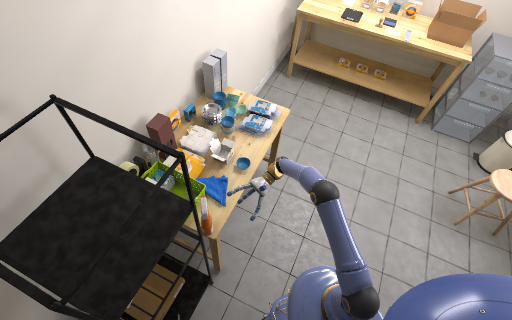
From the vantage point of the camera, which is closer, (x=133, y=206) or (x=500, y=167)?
(x=133, y=206)

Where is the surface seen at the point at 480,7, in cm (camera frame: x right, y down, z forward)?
(188.8, -128.2, 236.3)

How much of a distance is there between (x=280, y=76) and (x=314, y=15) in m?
0.80

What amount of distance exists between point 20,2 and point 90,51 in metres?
0.26

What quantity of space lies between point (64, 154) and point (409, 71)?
11.112ft

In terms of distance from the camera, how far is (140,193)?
0.98m

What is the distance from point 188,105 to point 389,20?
212.4 centimetres

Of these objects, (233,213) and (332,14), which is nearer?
(233,213)

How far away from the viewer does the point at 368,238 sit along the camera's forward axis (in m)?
2.17

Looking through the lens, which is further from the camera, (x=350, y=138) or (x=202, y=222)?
(x=350, y=138)

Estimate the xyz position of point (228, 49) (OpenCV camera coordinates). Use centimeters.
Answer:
(-19.8, -79.5, 202.1)

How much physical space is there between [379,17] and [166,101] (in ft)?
7.29

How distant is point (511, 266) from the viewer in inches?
83.41

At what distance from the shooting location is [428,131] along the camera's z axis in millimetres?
2904

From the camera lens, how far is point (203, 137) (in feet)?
5.38

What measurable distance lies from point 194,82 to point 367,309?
59.06 inches

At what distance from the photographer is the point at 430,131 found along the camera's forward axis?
2.91m

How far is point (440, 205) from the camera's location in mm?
2389

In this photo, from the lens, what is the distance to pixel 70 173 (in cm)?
114.4

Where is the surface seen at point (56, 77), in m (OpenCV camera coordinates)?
(-0.662, -0.274, 0.932)

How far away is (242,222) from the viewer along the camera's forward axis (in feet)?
7.12

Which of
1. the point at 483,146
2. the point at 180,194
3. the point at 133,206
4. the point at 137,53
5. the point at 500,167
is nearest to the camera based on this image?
the point at 133,206

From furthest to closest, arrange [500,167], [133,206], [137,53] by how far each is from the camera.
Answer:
1. [500,167]
2. [137,53]
3. [133,206]
